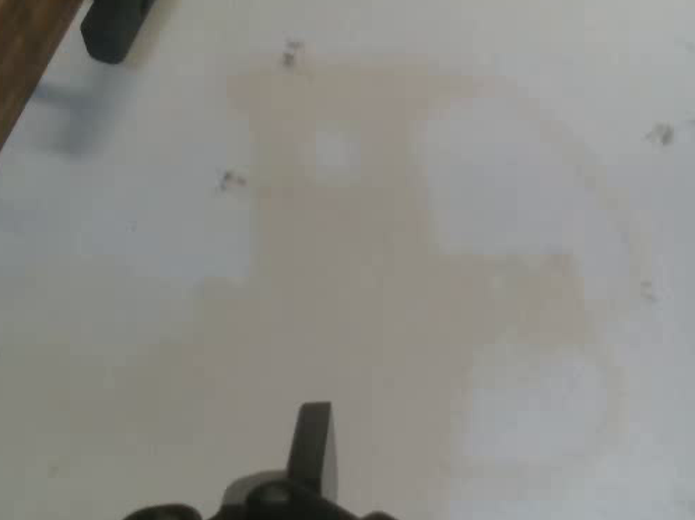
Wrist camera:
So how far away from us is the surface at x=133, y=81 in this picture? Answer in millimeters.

Close to 393mm.

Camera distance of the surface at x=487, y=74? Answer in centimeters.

The depth is 40.3cm.

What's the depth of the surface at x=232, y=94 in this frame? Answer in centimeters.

39.2cm.

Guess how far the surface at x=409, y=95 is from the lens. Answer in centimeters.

39.6cm, roughly.

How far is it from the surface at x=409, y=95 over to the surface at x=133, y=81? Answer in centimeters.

That's roughly 12.7cm.

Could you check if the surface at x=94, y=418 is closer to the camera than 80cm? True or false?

true

